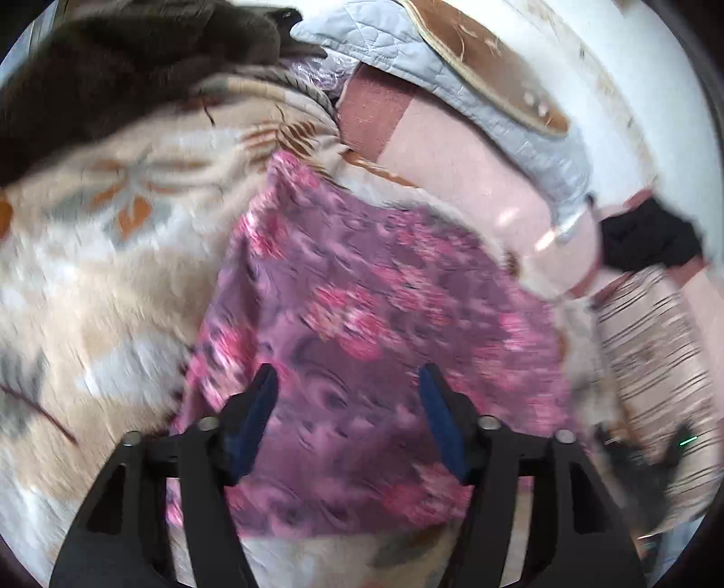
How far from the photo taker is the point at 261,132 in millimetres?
258

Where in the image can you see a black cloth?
(647, 240)

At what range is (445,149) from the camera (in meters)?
0.395

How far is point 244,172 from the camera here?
0.226 m

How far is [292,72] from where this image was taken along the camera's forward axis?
335mm

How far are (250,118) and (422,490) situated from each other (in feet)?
1.342

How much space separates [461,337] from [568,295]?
0.578 meters

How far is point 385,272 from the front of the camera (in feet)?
0.743

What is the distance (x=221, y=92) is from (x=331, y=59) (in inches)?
9.75

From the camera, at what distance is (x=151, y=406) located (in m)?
0.101

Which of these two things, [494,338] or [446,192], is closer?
[494,338]

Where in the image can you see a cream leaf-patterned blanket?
(91, 281)

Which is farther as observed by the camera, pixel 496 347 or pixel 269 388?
pixel 496 347

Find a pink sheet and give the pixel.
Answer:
(475, 172)

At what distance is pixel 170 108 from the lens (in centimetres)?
22.2

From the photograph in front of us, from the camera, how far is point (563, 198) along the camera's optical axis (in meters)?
0.383

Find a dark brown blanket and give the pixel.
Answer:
(113, 68)

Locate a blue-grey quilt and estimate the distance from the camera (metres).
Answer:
(469, 97), 0.287 metres

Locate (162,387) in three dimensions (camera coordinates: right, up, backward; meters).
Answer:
(-0.092, -0.045, -0.109)

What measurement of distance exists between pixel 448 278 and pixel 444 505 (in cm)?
20.4

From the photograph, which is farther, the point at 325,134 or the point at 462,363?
the point at 325,134

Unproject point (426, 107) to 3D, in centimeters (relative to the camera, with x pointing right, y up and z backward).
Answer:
(12.0, 29.5, -35.3)
